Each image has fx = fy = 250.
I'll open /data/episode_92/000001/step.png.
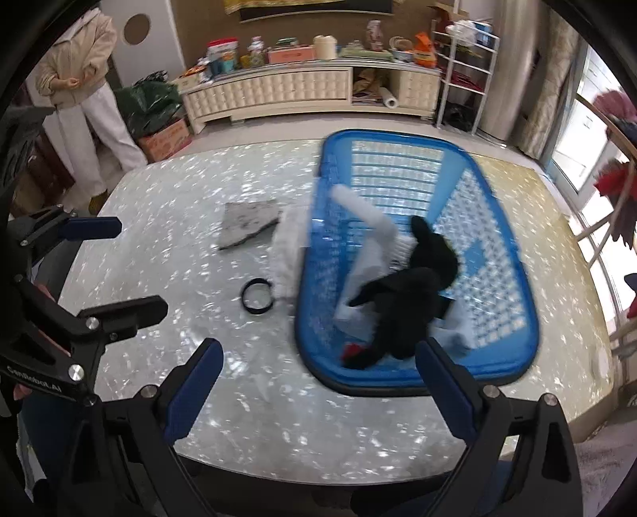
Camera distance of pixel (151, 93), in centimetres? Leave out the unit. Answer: 97.6
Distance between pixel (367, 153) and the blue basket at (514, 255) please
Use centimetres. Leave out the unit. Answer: 19.5
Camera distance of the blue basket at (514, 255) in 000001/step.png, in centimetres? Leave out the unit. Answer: 16.3
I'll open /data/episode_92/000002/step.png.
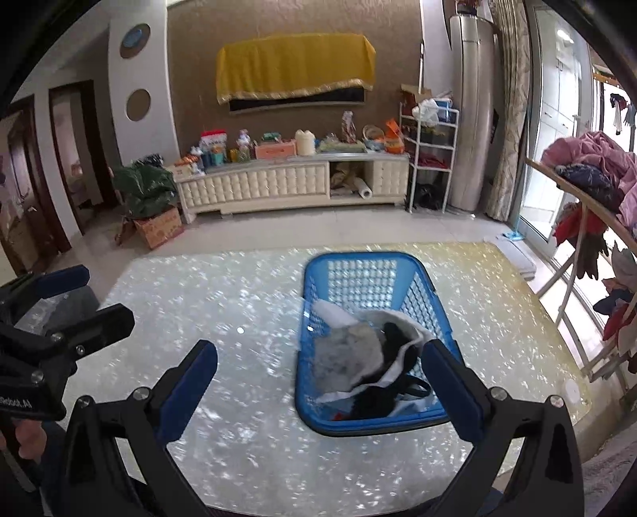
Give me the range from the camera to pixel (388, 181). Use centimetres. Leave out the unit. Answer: 162.2
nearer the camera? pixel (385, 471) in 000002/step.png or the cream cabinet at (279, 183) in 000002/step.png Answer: pixel (385, 471) in 000002/step.png
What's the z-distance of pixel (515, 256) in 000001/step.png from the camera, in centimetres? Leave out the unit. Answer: 16.1
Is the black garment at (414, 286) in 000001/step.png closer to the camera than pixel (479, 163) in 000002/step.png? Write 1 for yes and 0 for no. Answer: 1
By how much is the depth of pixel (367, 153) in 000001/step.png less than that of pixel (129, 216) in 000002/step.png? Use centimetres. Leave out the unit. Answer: 118.0
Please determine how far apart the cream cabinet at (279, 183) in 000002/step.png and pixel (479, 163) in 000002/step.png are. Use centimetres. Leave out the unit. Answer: 150.0
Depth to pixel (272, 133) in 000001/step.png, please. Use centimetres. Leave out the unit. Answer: 127.5
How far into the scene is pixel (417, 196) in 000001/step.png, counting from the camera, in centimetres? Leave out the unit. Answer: 30.2
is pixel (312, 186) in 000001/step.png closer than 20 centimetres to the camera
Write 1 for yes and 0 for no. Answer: 0
